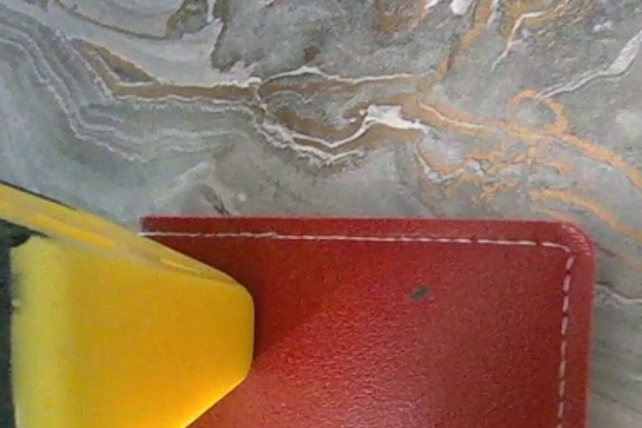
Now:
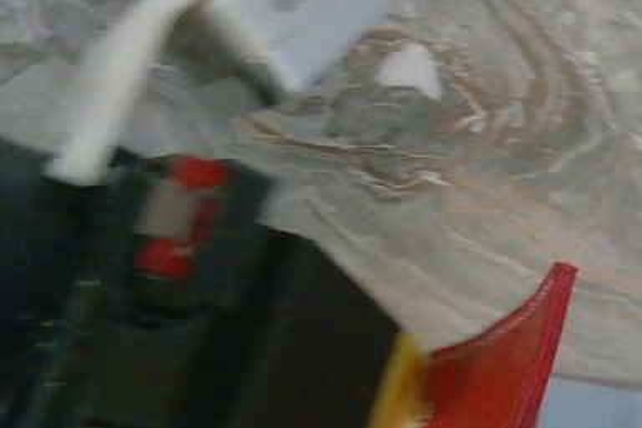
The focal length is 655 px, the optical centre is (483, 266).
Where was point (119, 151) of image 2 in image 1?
moved
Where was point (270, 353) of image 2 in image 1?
moved
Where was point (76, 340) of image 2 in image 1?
moved
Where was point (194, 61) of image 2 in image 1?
moved
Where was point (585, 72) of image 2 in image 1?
out of view
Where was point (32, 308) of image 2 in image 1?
out of view
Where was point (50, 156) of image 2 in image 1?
moved
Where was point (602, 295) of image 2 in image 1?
out of view
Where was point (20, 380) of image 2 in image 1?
out of view
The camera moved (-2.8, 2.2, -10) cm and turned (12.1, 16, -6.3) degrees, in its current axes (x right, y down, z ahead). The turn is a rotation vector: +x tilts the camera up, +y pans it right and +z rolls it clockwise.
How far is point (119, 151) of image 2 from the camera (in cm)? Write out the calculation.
Same point in image 1: it moved, so can't triangulate
Estimated depth ≈ 11.9 cm
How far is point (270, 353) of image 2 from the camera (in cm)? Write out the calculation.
Same point in image 1: it moved, so can't triangulate
Estimated depth ≈ 13.2 cm
